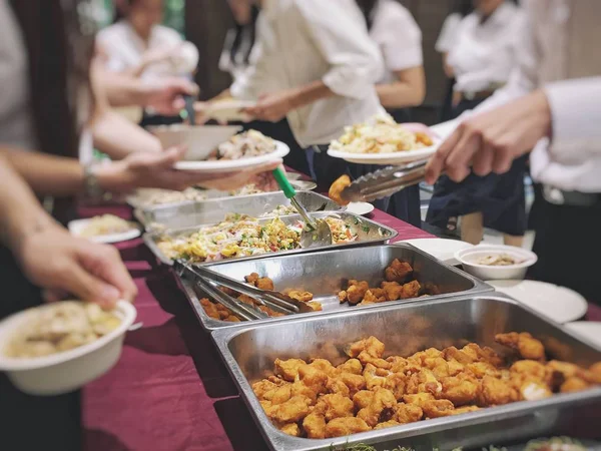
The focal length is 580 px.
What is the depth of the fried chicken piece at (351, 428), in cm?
104.1
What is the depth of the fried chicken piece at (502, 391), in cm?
103.0
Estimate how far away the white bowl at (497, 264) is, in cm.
136.5
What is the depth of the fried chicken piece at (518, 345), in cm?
107.8
